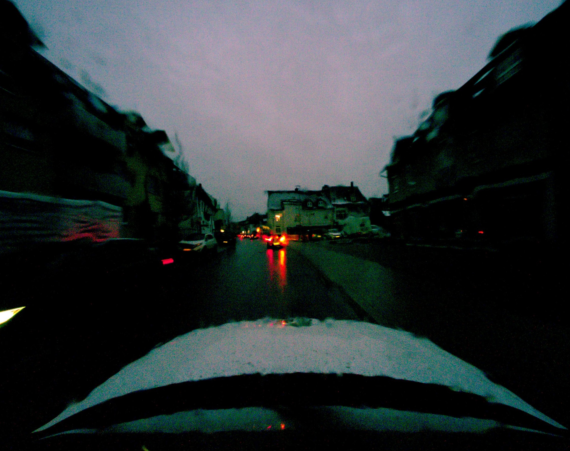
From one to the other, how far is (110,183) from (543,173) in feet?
66.7

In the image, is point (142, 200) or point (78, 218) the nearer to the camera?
point (78, 218)

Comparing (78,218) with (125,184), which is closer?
(78,218)

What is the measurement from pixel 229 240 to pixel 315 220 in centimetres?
2886

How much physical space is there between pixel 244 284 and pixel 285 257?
54.0 ft

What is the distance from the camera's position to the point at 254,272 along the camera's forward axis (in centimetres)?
911

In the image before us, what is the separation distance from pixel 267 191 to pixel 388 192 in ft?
135

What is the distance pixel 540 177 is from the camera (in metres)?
8.95

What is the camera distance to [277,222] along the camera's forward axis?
183 ft

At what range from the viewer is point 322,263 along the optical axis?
10674 mm

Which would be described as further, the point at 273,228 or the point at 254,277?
the point at 273,228

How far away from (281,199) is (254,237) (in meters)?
11.5

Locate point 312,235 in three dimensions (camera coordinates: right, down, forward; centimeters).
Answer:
(404, 138, 3366)

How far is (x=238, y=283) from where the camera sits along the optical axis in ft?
23.4

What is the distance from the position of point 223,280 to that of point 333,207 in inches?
2052

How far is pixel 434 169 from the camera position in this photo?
15.7 metres

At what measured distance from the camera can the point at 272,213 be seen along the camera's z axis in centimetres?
5580

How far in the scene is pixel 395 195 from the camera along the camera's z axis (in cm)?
2131

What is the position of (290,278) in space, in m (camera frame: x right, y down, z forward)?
(0.21, 1.75, 7.87)

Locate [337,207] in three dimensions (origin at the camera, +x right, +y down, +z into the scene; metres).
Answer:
(13.47, -4.40, 59.51)

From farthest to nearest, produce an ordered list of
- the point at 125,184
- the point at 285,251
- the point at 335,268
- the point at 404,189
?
the point at 285,251 → the point at 404,189 → the point at 125,184 → the point at 335,268

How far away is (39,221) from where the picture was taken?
546 centimetres

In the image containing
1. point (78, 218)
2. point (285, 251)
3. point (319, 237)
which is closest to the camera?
point (78, 218)
